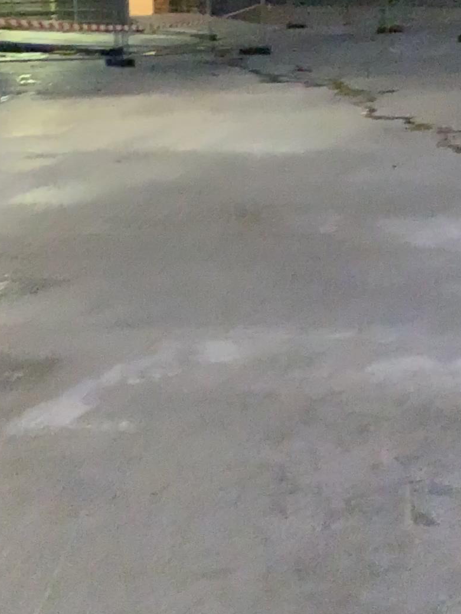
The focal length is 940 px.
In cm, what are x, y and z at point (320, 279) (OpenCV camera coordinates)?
(45, -13, 470)

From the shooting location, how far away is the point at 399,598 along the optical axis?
233 cm

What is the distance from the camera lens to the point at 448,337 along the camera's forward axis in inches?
156

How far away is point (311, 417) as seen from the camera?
3.29m

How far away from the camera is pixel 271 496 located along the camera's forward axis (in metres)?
2.80

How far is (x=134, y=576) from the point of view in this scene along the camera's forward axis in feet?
8.07

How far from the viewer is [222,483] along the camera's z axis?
2.88 meters

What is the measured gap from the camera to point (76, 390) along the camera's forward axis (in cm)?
356

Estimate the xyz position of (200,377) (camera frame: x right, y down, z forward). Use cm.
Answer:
(-11, 27, 365)

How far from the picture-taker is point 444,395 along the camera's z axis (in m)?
3.43

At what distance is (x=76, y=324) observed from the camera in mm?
4200
